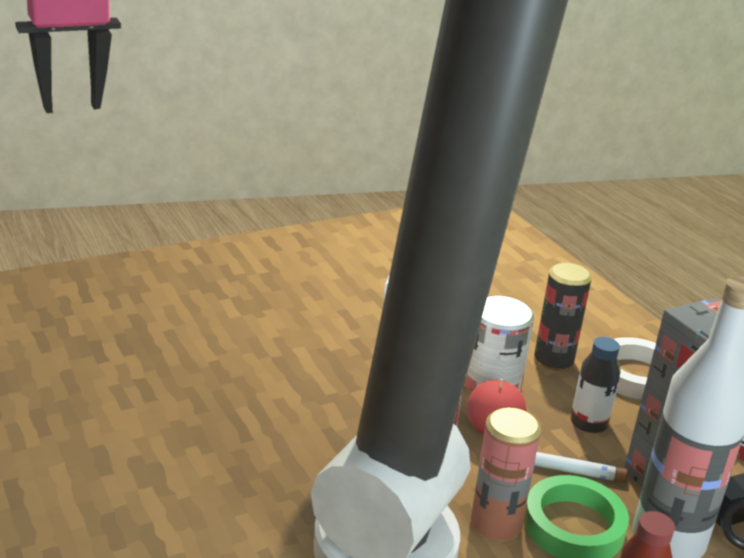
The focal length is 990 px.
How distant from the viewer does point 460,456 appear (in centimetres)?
93.2

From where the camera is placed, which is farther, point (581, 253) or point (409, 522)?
point (581, 253)

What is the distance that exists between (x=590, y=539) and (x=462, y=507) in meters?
0.138

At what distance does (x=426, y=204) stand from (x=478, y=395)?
1.434ft

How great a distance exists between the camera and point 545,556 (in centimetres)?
98.5

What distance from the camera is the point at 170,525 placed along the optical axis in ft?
3.233

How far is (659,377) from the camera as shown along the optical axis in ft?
3.372

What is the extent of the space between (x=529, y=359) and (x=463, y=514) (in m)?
0.320

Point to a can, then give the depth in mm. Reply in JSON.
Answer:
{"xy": [501, 343], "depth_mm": 1161}

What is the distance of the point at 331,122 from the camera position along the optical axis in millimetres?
3617

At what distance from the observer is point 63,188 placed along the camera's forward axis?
3.473 metres

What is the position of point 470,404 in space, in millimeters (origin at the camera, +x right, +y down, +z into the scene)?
(113, 144, 1129)

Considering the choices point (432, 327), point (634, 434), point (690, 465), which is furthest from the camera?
point (634, 434)

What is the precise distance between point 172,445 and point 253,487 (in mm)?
114

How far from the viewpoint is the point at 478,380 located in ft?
3.924

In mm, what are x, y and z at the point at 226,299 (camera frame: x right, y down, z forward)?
(-202, 29, 1370)

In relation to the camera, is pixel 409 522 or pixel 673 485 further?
pixel 673 485

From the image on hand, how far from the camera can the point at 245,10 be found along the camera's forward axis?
3331 mm
